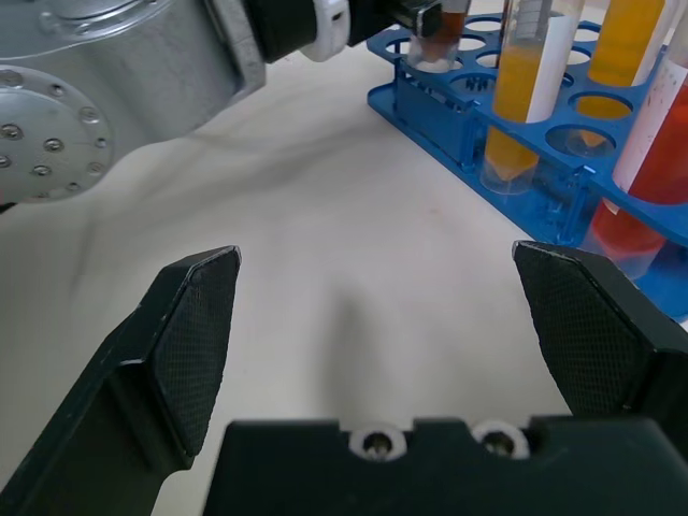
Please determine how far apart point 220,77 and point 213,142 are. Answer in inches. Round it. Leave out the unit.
5

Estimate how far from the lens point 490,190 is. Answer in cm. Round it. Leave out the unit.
22

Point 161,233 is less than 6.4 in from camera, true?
no

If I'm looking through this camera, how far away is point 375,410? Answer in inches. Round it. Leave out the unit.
6

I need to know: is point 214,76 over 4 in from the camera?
yes

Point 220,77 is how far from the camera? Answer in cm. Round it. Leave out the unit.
16

